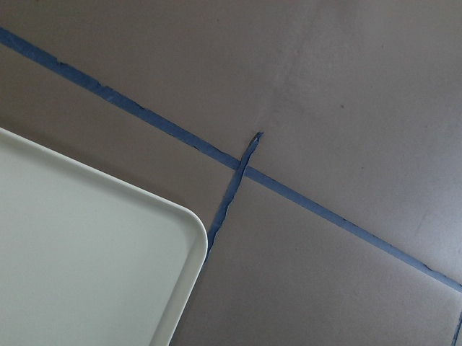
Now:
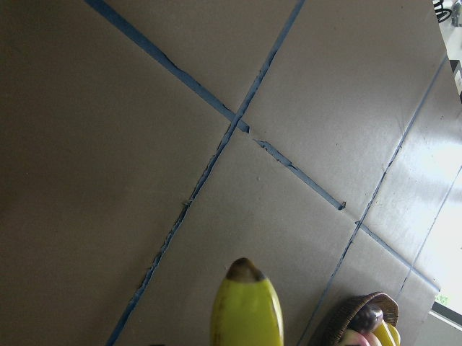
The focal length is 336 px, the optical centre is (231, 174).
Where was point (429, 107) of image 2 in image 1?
out of view
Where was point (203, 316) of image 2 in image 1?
out of view
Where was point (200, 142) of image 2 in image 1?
[449, 318]
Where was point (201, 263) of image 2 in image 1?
out of view
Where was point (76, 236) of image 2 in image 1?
out of view
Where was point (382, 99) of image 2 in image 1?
out of view
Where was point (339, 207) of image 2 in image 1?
out of view
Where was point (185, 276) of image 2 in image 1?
out of view
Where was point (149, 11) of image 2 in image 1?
[416, 242]
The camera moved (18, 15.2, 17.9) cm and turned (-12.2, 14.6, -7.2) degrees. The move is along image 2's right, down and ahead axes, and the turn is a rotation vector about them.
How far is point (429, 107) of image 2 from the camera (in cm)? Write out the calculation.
In image 1: out of view, so can't triangulate
Estimated depth ≈ 70.5 cm
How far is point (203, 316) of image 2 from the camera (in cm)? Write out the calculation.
In image 1: out of view, so can't triangulate
Estimated depth ≈ 44.4 cm
